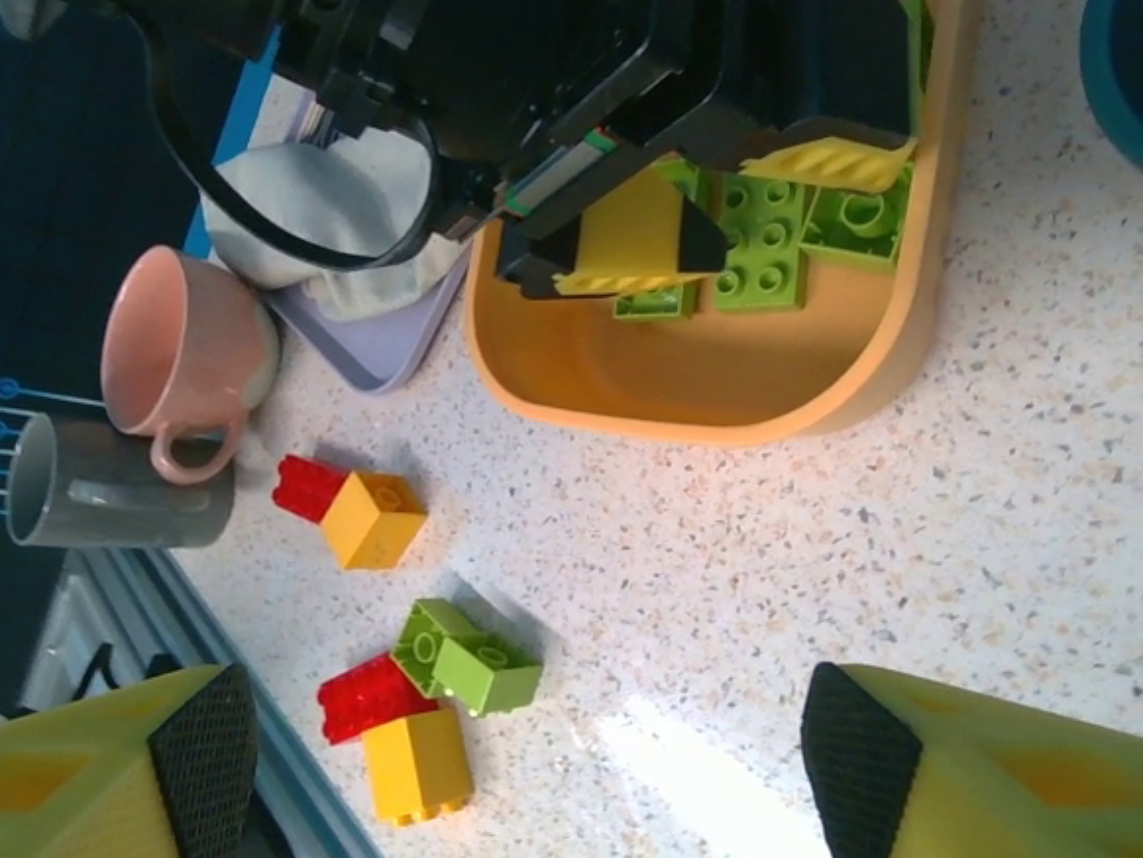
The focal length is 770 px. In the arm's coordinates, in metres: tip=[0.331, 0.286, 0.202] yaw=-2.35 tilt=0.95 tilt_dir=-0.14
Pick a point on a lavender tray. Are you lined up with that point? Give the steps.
Lavender tray: at (378, 352)
Where the gripper would land if it went straight down: (928, 644)
Gap right in the picture ≈ -0.261 m
Gap up in the picture ≈ 0.154 m
Picture right, in the arm's axes = (cos(yaw), sin(yaw)) = (cos(-2.35), sin(-2.35)) = (-0.703, -0.711)
Picture up, in the arm's axes = (-sin(yaw), cos(yaw)) = (0.711, -0.703)
Move = gap right * picture right + gap up * picture up = -0.261 * (-0.703, -0.711) + 0.154 * (0.711, -0.703) = (0.293, 0.077) m
New position = tip + move = (0.331, 0.286) + (0.293, 0.077) = (0.624, 0.363) m
Length of the move = sqrt(0.293^2 + 0.077^2) = 0.303 m
Lined up (within 0.02 m)? 0.303 >= 0.02, so no
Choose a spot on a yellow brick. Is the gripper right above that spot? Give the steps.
Yellow brick: at (417, 754)
Where the gripper would land if it went straight down: (928, 644)
Gap right in the picture ≈ -0.201 m
Gap up in the picture ≈ -0.047 m
Picture right, in the arm's axes = (cos(yaw), sin(yaw)) = (cos(-2.35), sin(-2.35)) = (-0.703, -0.711)
Picture up, in the arm's axes = (-sin(yaw), cos(yaw)) = (0.711, -0.703)
Move = gap right * picture right + gap up * picture up = -0.201 * (-0.703, -0.711) + (-0.047) * (0.711, -0.703) = (0.108, 0.176) m
New position = tip + move = (0.331, 0.286) + (0.108, 0.176) = (0.439, 0.462) m
Length of the move = sqrt(0.108^2 + 0.176^2) = 0.206 m
Lined up (within 0.02 m)? 0.206 >= 0.02, so no
